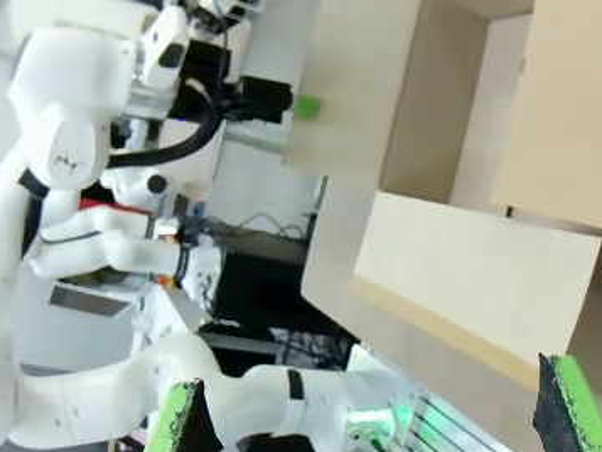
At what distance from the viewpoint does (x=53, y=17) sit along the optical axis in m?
5.42

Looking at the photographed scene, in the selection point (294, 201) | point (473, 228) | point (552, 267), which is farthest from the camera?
point (294, 201)

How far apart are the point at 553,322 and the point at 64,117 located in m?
0.50

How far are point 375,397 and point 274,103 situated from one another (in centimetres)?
53.6

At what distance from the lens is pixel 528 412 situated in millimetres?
563

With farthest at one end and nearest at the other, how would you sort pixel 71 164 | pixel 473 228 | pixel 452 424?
1. pixel 452 424
2. pixel 71 164
3. pixel 473 228

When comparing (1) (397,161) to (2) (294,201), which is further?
(2) (294,201)

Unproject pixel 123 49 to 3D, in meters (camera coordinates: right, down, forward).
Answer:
(-0.192, -0.189, 0.627)

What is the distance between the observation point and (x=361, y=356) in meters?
1.07

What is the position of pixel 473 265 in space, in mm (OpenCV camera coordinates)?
(151, 35, 525)

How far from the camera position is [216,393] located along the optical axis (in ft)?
2.79

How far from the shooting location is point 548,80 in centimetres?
46.4

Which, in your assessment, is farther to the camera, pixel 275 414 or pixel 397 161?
pixel 275 414

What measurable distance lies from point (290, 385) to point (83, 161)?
0.48 metres

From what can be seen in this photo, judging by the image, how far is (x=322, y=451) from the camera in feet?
3.22

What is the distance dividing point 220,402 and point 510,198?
0.54m

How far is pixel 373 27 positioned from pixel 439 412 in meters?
0.57

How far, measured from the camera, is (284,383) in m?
0.93

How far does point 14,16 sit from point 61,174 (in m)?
5.68

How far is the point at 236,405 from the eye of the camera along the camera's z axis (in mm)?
864

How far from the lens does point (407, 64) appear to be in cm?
69.2

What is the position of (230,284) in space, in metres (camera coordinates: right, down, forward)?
(-0.234, 0.190, 2.011)

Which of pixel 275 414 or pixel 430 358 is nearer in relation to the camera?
pixel 430 358
